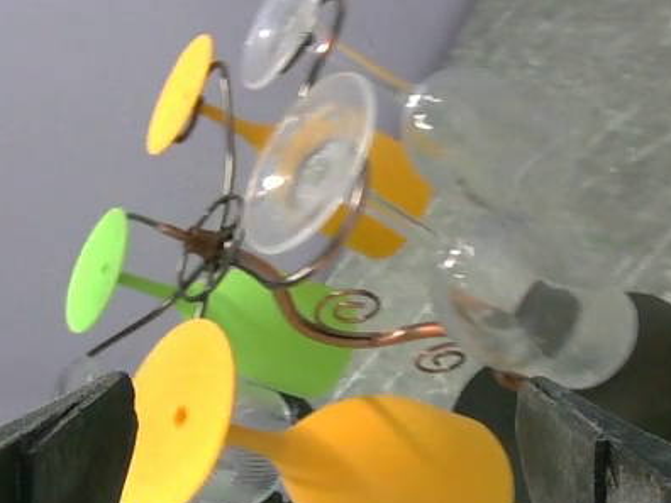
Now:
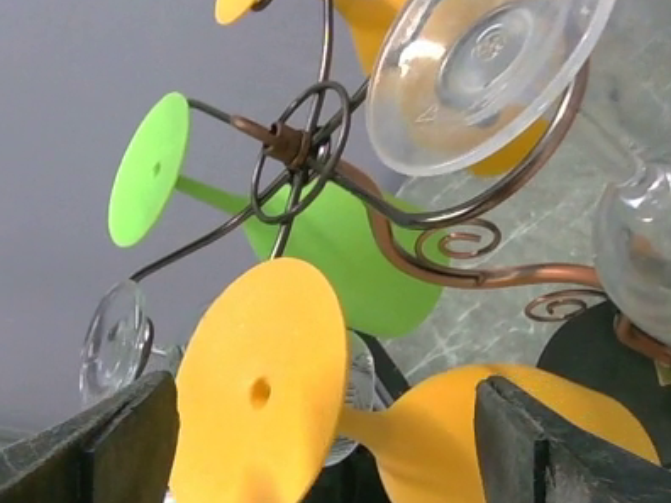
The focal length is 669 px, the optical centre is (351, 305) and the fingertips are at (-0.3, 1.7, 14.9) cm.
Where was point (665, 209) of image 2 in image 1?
[471, 268]
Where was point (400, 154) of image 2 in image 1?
[264, 241]
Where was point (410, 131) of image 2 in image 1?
[270, 225]
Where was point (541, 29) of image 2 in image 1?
[342, 155]
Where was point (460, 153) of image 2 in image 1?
[297, 235]
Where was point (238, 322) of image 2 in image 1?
[162, 368]
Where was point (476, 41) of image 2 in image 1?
[308, 166]
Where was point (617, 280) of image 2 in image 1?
[451, 323]
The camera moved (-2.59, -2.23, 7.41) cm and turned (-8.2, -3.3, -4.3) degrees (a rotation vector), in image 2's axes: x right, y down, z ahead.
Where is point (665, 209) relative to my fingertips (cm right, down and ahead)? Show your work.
In image 1: (471, 268)
Lens distortion: small
Corrected for the turn = (471, 268) rotated by (8.2, 3.3, 4.3) degrees = (520, 180)
Disparity in x = 520 - 665 = -145 px
Pixels from centre = 520 - 351 = 169 px
Depth = (focal length * move right - pixels from centre * move ahead) / disparity = (669 * (-2.59) - 169 * 7.41) / (-145) = (-1732.71 - 1252.29) / (-145) = -2985 / (-145) = 20.6 cm
Right of the camera = (x - centre x) * depth / focal length = (665 - 351) * 20.6 / 669 = 9.7 cm
Down from the camera = (y - centre y) * depth / focal length = (209 - 305) * 20.6 / 669 = -3.0 cm
Offset = (right, down, depth) - fingertips = (9.7, -3.0, 20.6) - (-0.3, 1.7, 14.9) = (10.0, -4.7, 5.7) cm
Is that point where the fingertips would close? no
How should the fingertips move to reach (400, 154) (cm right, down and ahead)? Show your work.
In image 1: (264, 241)
Lens distortion: small
Corrected for the turn = (264, 241) rotated by (8.2, 3.3, 4.3) degrees = (310, 138)
Disparity in x = 310 - 400 = -90 px
Pixels from centre = 310 - 351 = -41 px
Depth = (focal length * move right - pixels from centre * move ahead) / disparity = (669 * (-2.59) - (-41) * 7.41) / (-90) = (-1732.71 - (-303.81)) / (-90) = -1428.9 / (-90) = 15.9 cm
Right of the camera = (x - centre x) * depth / focal length = (400 - 351) * 15.9 / 669 = 1.2 cm
Down from the camera = (y - centre y) * depth / focal length = (154 - 305) * 15.9 / 669 = -3.6 cm
Offset = (right, down, depth) - fingertips = (1.2, -3.6, 15.9) - (-0.3, 1.7, 14.9) = (1.5, -5.3, 1.0) cm
Is that point where the fingertips would close? no
